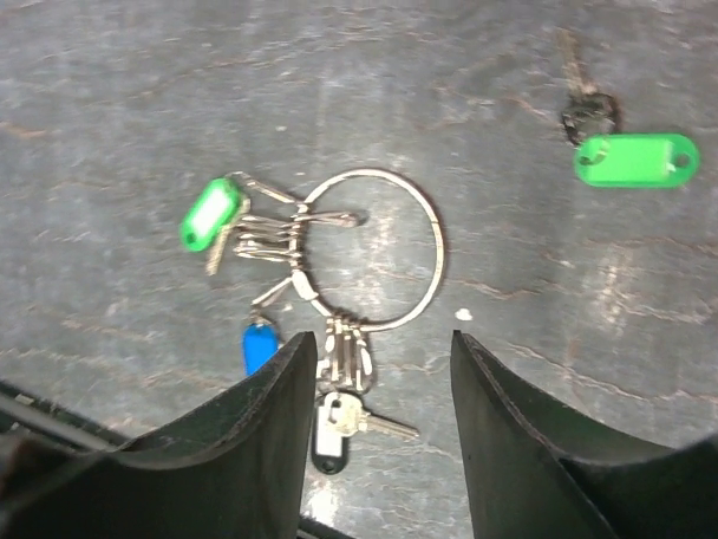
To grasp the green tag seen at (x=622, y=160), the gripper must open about 1 inch.
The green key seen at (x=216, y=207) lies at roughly 11 inches from the camera.
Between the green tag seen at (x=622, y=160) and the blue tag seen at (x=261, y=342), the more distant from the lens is the blue tag.
